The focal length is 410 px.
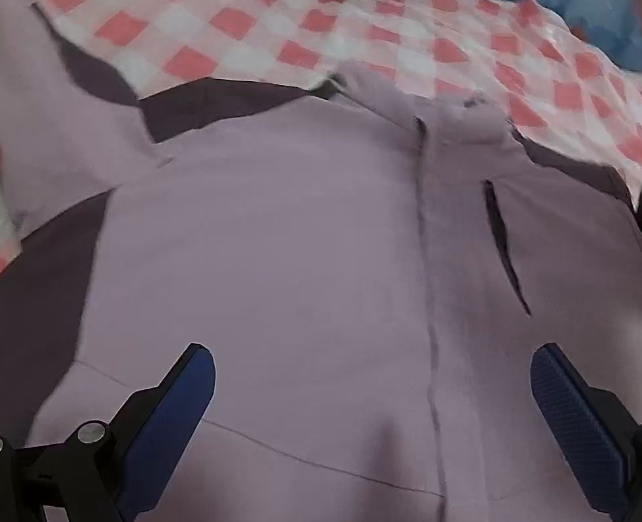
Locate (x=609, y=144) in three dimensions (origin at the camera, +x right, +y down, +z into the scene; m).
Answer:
(0.434, -0.173, 0.483)

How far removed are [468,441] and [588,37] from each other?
1125 millimetres

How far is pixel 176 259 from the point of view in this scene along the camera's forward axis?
0.227m

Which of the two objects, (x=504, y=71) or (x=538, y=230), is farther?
(x=504, y=71)

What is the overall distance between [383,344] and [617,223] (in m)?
0.277

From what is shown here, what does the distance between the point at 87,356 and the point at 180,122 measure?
214 millimetres

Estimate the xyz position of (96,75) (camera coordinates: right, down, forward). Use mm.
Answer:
(-194, -149, 277)

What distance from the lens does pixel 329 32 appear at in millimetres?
538

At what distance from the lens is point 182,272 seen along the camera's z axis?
0.221 meters

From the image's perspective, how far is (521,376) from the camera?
0.199 metres

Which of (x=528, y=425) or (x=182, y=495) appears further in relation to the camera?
(x=528, y=425)

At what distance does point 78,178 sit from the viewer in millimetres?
244

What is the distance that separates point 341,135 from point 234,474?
27.7cm

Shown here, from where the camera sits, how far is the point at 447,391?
0.192 meters

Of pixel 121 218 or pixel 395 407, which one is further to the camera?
pixel 121 218

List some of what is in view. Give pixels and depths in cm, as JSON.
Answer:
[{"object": "lilac jacket", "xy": [307, 215], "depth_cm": 27.6}]

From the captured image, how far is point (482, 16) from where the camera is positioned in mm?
649

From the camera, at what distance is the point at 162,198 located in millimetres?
263
